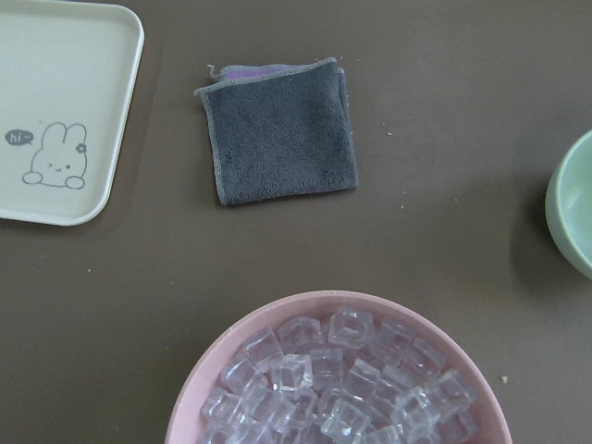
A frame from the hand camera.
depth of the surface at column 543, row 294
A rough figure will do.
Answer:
35 cm.
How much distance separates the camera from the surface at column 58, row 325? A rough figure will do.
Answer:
37 cm.
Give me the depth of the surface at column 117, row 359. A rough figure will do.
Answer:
36 cm.
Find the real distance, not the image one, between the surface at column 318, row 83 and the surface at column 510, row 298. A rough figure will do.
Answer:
25 cm.
